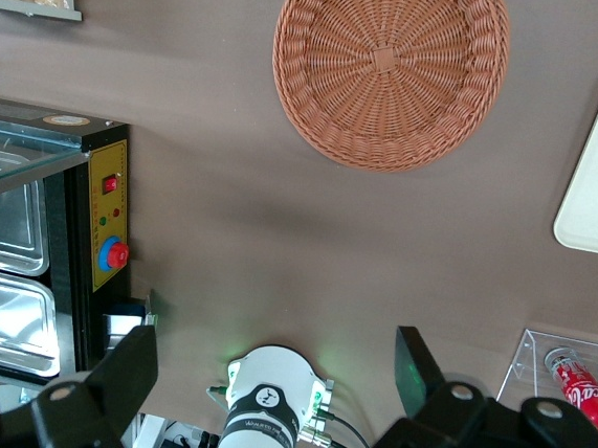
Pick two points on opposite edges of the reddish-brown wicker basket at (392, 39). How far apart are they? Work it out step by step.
Physical size ≈ 28.9 cm
Edges: (273, 58), (507, 58)
Apparent size = 507 − 273 = 234 px
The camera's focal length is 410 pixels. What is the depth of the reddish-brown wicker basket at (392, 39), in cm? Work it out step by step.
Distance from the camera = focal length × physical size ÷ apparent size = 410 × 28.9 ÷ 234 = 50.6 cm
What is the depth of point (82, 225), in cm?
58.6
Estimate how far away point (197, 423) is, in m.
0.858
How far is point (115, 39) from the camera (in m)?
0.608
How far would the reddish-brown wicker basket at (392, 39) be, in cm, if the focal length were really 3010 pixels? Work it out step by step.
Distance from the camera = focal length × physical size ÷ apparent size = 3010 × 28.9 ÷ 234 = 371.7 cm
